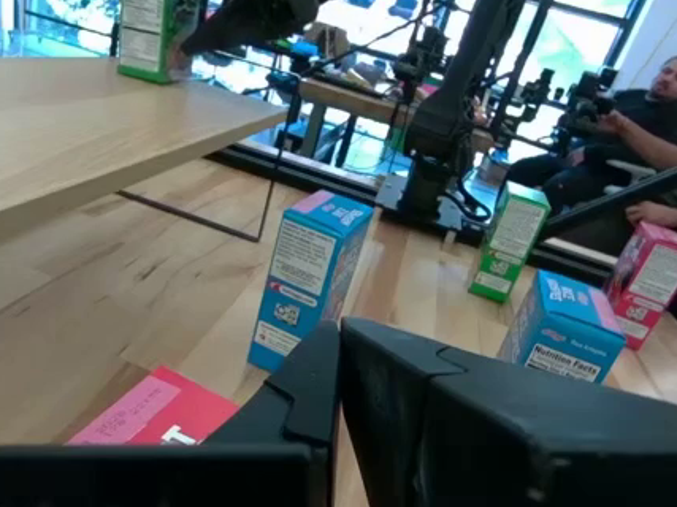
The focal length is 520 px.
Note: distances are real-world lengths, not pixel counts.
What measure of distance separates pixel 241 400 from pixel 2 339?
163mm

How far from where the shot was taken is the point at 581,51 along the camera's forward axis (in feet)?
12.19

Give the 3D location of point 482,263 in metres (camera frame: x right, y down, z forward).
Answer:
(0.158, 0.012, 0.588)

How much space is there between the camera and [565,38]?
145.96 inches

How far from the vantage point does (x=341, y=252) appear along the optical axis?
0.32 m

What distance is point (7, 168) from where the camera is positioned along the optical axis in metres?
0.20

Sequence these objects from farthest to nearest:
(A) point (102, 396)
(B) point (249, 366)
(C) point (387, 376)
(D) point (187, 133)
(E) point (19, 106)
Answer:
(B) point (249, 366)
(D) point (187, 133)
(A) point (102, 396)
(E) point (19, 106)
(C) point (387, 376)

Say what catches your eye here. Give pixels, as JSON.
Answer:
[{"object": "person", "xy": [665, 99]}]

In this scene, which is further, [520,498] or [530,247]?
[530,247]

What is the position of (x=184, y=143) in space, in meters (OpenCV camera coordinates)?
(-0.093, -0.066, 0.301)

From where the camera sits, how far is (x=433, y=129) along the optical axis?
70.0 centimetres

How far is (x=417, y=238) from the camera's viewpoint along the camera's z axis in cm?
71.9

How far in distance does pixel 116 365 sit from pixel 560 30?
4.09 m

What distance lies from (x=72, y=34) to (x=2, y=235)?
458.6cm

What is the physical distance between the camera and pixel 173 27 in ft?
1.38

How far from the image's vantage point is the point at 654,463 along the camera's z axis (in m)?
0.04

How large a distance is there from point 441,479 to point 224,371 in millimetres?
326

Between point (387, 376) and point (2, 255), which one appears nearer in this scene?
point (387, 376)
